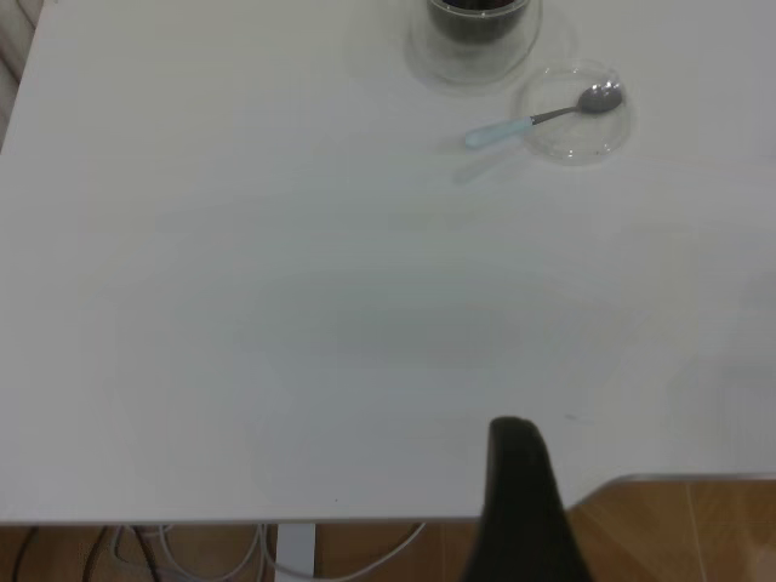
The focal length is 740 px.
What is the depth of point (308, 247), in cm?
53.8
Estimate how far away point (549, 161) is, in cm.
56.0
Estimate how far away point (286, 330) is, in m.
0.512
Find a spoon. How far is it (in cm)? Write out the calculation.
Pixel: (602, 97)
Endpoints: (466, 136), (621, 92)
Apparent span = sqrt((621 - 466)^2 + (136 - 92)^2) = 161 px
True span: about 12.6 cm
Distance from the camera = focal length * true span / apparent span = 740 * 12.6 / 161 = 57.9 cm
